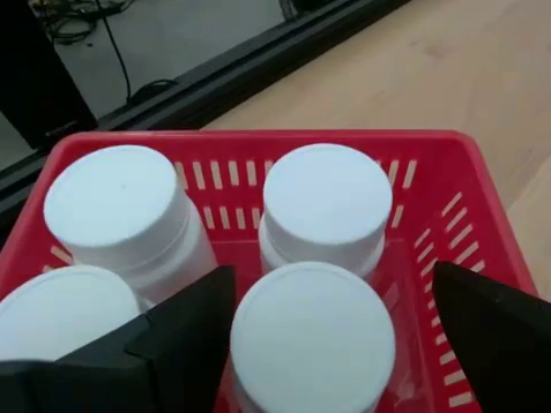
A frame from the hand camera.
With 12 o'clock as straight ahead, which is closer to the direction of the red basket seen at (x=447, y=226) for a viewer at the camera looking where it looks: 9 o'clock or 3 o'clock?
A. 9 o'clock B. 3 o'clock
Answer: B
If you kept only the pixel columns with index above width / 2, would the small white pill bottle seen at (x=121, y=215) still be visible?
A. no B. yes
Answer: A
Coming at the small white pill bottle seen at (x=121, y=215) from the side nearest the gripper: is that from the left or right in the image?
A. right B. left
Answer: A
